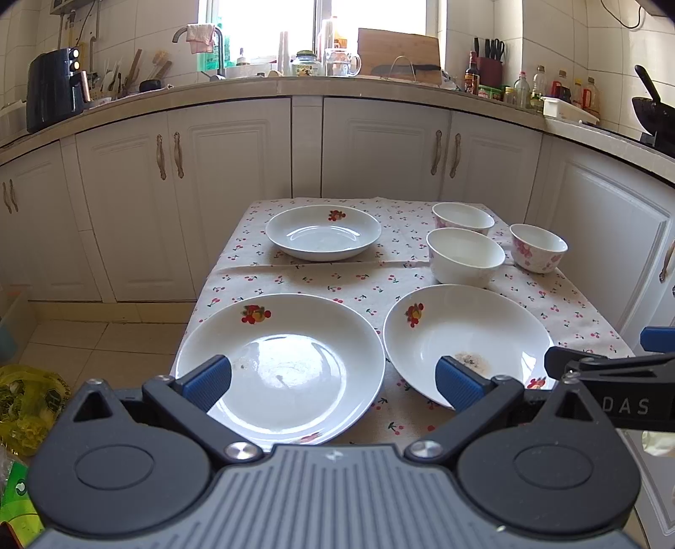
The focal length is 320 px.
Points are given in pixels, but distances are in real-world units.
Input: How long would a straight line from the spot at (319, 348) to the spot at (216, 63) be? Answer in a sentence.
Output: The direct distance between the spot at (319, 348) and the spot at (216, 63) works out to 126.2 cm.
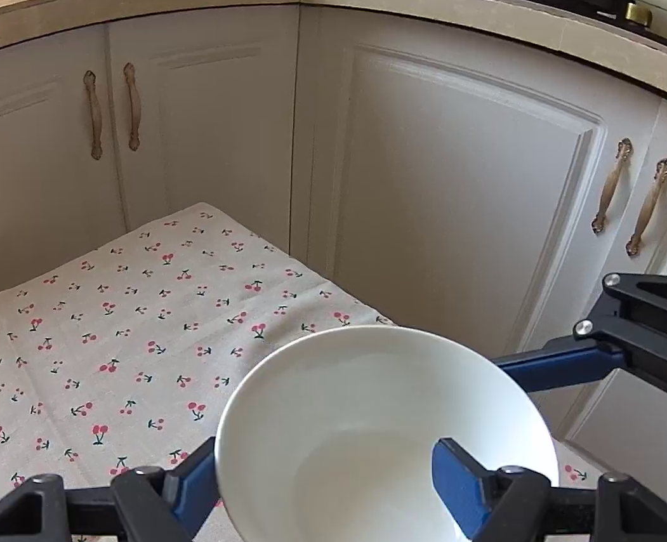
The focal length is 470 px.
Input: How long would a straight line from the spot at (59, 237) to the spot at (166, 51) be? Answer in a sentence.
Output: The direct distance between the spot at (59, 237) and the spot at (166, 51) works out to 33.9 cm.
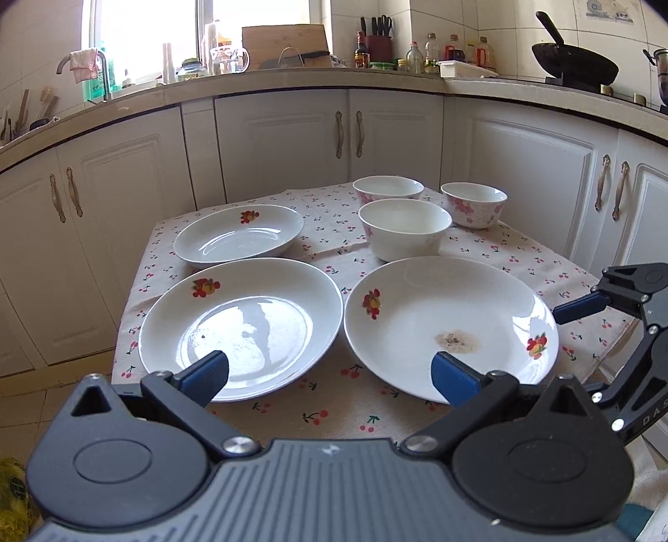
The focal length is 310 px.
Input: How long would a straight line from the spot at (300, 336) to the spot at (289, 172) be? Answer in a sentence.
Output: The direct distance between the spot at (300, 336) and the spot at (289, 172) works out to 69.3 cm.
